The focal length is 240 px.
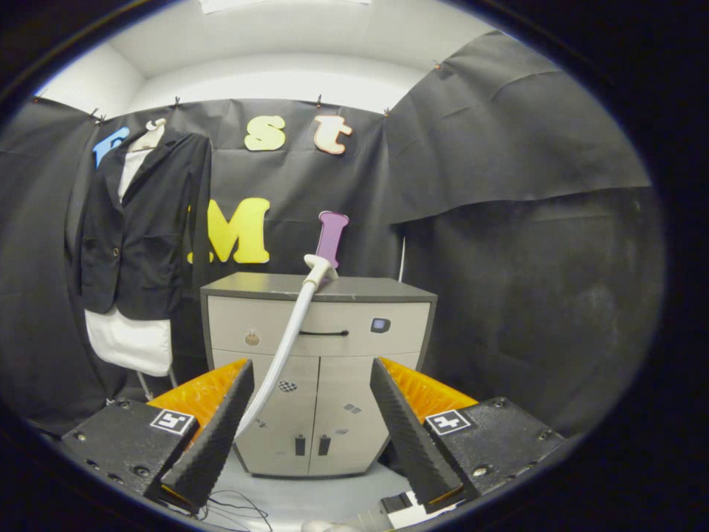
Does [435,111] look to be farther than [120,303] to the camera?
Yes

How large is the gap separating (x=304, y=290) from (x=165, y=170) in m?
0.553

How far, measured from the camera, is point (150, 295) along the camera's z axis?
40.7 centimetres

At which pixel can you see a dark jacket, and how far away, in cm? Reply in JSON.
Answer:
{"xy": [144, 230], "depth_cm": 41.8}

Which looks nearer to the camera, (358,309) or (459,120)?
(358,309)

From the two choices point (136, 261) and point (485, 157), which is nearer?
point (136, 261)

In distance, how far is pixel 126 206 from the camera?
0.394 metres

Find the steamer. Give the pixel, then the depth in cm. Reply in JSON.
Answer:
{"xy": [319, 269], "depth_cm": 52.7}

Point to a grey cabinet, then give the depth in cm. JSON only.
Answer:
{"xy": [318, 385], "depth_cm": 48.8}

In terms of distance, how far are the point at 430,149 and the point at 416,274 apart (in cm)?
56.7

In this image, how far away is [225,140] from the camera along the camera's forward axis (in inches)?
34.62

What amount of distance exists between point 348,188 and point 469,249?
24.71 inches

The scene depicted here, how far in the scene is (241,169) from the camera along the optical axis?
909 millimetres

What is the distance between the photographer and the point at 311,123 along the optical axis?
988 mm

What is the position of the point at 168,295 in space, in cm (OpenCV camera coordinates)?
(-43.2, 8.1, 43.0)

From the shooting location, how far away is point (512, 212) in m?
0.518

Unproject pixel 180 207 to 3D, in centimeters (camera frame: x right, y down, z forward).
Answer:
(-44.4, -18.0, 48.0)

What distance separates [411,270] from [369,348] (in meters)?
0.572

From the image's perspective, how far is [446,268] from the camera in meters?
0.790

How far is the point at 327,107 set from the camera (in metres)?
0.982
